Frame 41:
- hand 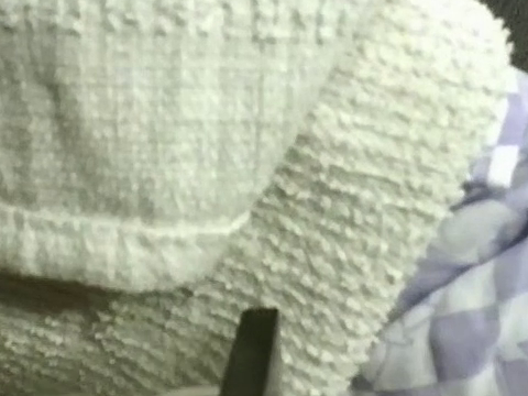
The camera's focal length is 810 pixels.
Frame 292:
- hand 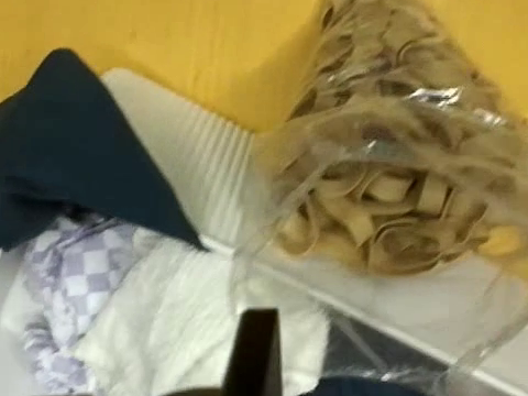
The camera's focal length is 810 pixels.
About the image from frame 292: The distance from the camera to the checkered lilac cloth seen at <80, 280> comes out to 542 millimeters.
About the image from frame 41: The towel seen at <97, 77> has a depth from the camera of 151 millimeters.
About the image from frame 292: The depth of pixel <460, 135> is 422 millimeters.
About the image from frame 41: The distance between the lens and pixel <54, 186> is 161 millimeters.
